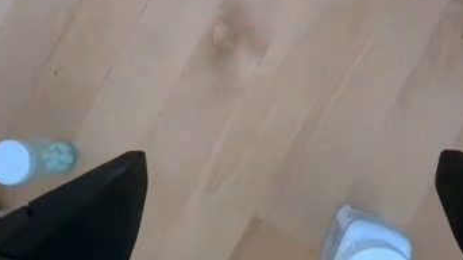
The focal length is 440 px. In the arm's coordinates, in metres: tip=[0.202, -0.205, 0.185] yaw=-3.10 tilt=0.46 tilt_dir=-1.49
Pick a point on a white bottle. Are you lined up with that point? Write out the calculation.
White bottle: pixel (23, 159)
Spot straight below the gripper: (269, 157)
Gap right in the image ~ -0.146 m
Gap up in the image ~ 0.000 m
Image right, in the arm's axes = (cos(yaw), sin(yaw)) = (cos(-3.10), sin(-3.10)) = (-0.999, -0.042)
Image up, in the arm's axes = (-sin(yaw), cos(yaw)) = (0.042, -0.999)
Move = gap right * image right + gap up * image up = -0.146 * (-0.999, -0.042) + 0.000 * (0.042, -0.999) = (0.146, 0.006) m
New position = tip + move = (0.202, -0.205) + (0.146, 0.006) = (0.348, -0.199) m
Length of the move = sqrt(0.146**2 + 0.006**2) = 0.146 m
Lined up (within 0.02 m)? 0.146 >= 0.02, so no
